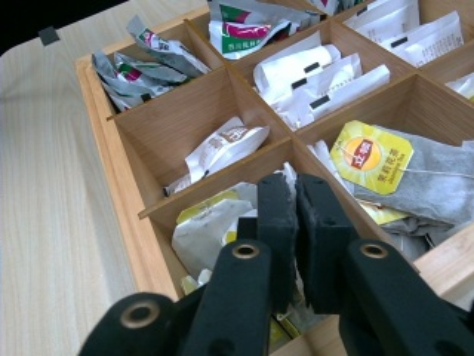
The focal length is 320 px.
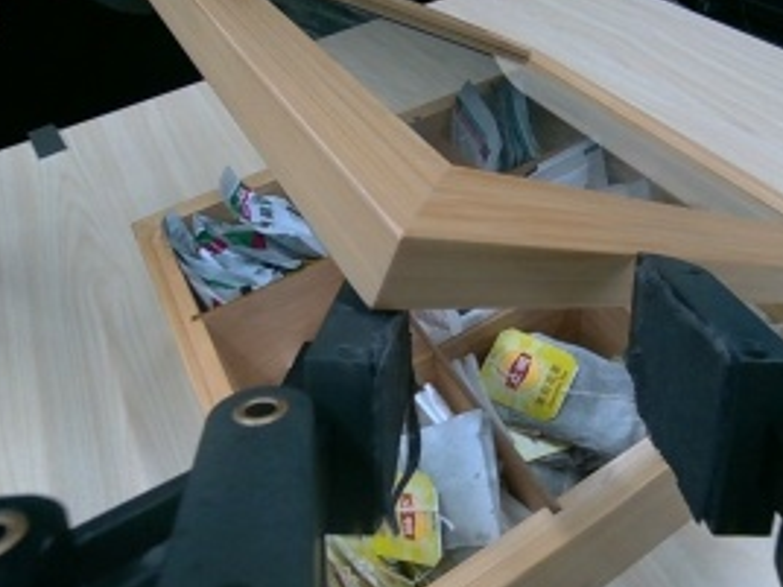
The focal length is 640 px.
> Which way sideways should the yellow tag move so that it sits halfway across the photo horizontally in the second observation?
Left.
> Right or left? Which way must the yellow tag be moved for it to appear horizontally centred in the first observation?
Left.
